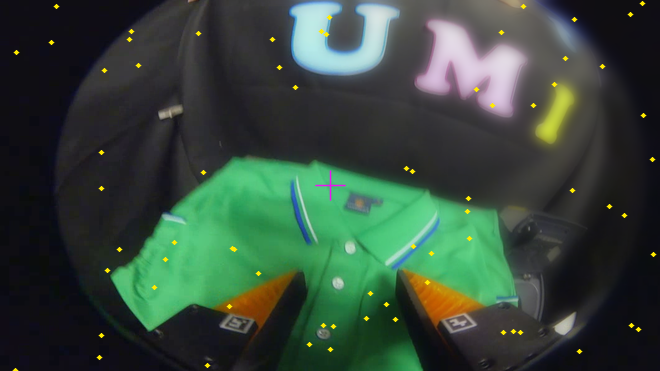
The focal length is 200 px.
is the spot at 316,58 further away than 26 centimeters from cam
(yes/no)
Yes.
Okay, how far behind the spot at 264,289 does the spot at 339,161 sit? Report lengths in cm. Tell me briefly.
About 64.3 centimeters further away.
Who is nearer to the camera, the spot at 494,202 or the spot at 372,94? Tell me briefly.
Going with the spot at 372,94.
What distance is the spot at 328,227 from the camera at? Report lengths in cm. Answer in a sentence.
It's roughly 19.3 centimeters from the lens.
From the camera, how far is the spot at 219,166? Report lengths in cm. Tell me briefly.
About 83.9 centimeters.
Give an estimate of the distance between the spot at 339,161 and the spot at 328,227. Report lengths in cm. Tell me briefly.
~57.5 centimeters
